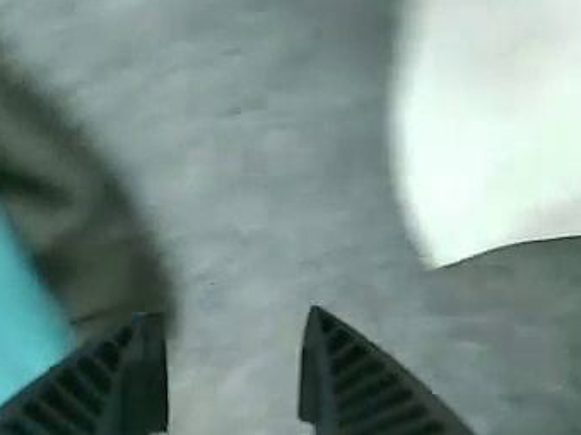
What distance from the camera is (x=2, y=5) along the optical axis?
8.85 inches

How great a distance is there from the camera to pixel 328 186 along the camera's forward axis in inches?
9.36

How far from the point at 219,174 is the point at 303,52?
4.5 centimetres

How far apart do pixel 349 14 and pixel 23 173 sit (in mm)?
107

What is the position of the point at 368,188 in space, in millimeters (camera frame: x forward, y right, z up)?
(238, 23, 9)

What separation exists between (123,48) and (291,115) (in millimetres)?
55

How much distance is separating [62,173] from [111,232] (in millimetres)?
23

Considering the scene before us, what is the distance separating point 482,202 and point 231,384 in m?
0.097

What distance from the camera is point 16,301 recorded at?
0.202m

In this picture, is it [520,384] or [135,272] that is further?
[520,384]

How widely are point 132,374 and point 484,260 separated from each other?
0.154 metres

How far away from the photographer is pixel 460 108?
234mm

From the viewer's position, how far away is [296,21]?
22.9cm

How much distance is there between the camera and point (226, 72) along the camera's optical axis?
0.757 ft

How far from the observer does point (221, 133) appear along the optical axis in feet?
0.767

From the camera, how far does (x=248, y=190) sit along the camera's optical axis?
23.7 cm

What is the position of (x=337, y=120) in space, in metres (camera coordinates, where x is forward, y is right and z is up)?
(0.234, 0.014, 0.029)

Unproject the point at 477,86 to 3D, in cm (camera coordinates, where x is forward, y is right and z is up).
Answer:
(23.3, 5.4, 3.9)

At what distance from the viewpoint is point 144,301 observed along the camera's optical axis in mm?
227
